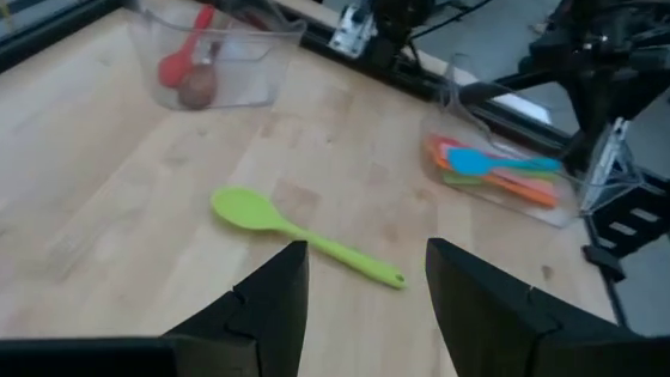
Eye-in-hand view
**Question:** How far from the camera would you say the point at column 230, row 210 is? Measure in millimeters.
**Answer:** 355

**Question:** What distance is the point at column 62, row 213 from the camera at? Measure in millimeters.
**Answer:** 311

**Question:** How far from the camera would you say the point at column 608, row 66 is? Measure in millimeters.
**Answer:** 450

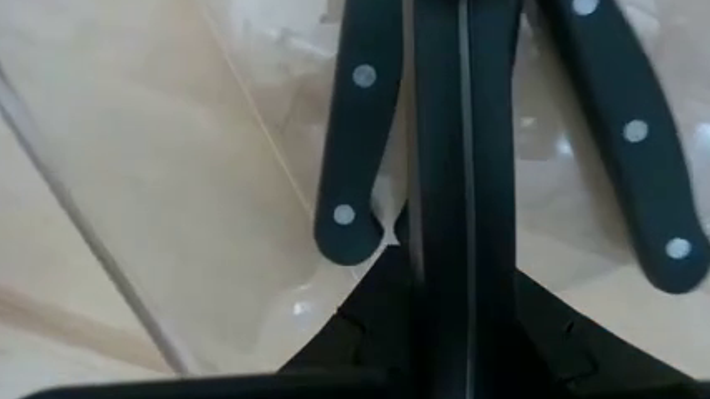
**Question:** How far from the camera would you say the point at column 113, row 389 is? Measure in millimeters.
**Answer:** 38

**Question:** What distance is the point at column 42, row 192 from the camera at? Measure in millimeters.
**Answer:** 179

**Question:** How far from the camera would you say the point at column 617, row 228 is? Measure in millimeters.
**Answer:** 171

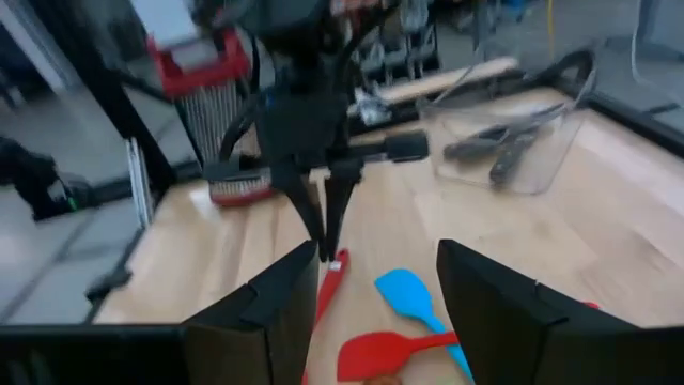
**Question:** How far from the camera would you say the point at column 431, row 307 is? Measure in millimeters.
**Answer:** 318

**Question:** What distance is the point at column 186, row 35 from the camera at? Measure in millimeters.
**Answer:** 450

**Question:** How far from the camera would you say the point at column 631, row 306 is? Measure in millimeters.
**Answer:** 278

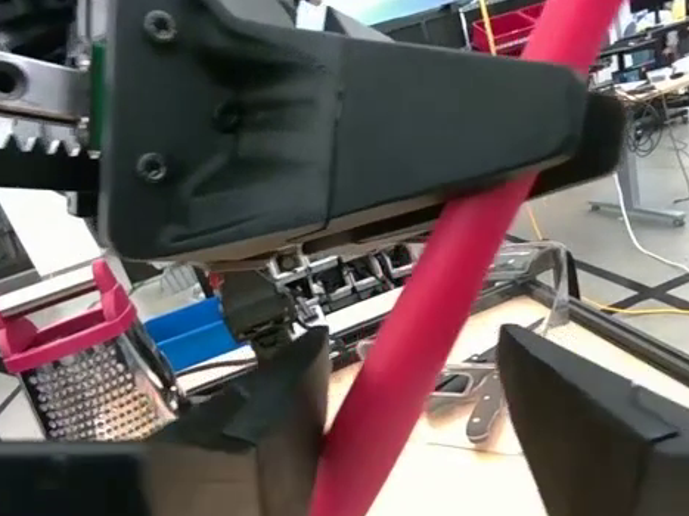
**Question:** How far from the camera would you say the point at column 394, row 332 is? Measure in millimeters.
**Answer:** 83

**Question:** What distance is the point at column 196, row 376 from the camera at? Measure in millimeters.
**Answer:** 754

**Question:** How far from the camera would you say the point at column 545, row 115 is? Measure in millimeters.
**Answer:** 61

